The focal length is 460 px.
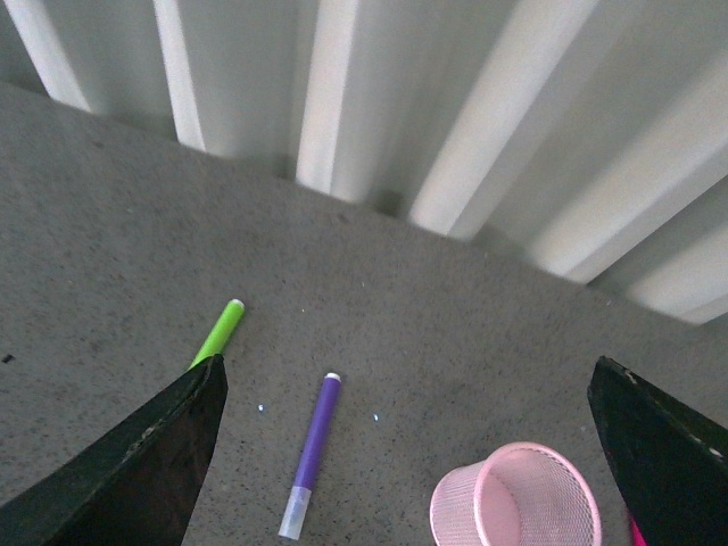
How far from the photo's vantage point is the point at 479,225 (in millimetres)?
507

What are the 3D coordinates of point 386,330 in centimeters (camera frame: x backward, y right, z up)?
(-43.7, 2.1, -4.9)

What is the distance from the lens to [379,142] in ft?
1.471

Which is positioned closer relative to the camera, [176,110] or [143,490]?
[143,490]

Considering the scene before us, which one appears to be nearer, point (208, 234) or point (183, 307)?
point (183, 307)

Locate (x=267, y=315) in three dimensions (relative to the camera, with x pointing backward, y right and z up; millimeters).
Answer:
(-417, -88, -33)

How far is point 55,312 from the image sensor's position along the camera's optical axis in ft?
1.234

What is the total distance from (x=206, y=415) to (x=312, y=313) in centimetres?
34.1

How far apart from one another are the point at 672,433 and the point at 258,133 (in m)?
0.498

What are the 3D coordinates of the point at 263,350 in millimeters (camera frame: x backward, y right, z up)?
(-399, -89, -63)

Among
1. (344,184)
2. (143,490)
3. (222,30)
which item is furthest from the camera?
(344,184)

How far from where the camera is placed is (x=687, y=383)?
48.6cm

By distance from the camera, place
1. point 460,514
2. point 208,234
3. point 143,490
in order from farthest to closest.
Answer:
point 208,234 → point 460,514 → point 143,490

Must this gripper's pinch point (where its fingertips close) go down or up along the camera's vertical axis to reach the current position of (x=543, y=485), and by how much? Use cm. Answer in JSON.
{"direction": "down", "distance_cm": 12.4}

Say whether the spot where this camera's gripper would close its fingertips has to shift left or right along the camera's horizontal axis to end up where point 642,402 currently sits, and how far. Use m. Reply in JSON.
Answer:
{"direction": "right", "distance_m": 0.042}

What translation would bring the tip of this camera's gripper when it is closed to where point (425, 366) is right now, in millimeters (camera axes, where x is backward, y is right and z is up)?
(-324, 49, -60)

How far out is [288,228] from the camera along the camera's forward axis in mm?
473

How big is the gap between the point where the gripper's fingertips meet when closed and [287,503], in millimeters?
290

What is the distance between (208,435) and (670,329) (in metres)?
0.577

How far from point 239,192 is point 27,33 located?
25.4cm

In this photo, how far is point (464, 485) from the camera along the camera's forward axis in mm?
314

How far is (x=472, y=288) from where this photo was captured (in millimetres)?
487

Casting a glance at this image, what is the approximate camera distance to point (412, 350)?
43.1cm

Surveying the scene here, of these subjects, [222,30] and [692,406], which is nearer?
[222,30]

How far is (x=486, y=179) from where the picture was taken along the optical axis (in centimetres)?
43.6

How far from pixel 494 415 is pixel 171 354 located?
290 mm

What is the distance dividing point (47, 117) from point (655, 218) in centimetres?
62.5
